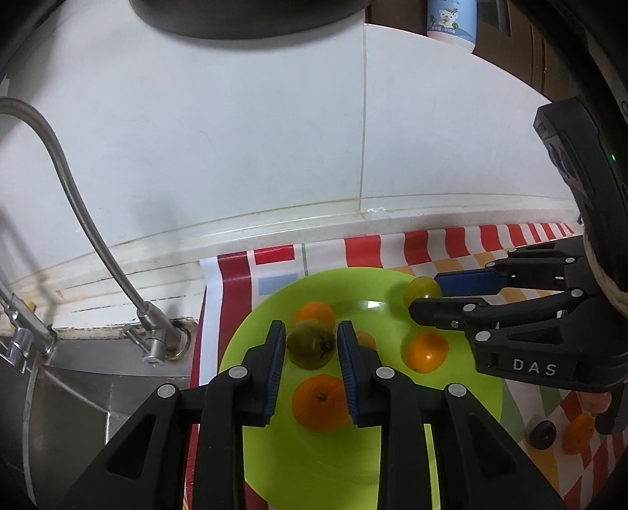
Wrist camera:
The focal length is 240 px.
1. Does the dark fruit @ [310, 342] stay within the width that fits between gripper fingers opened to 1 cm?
No.
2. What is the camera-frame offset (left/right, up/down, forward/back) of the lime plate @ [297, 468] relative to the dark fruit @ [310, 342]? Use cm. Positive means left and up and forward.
[0.8, -9.1, -0.1]
